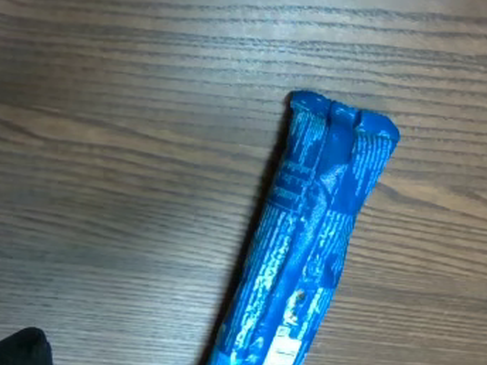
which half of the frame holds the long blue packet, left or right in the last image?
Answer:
right
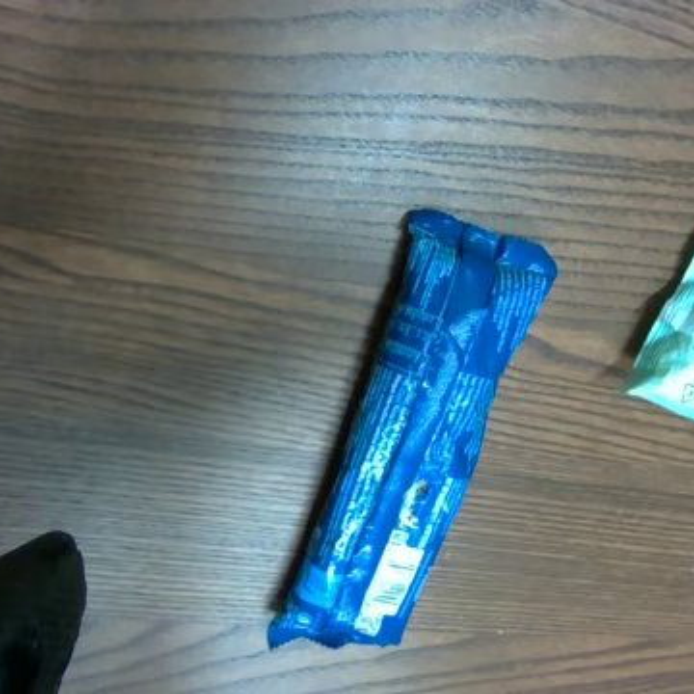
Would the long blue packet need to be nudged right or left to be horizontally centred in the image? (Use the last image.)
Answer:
left
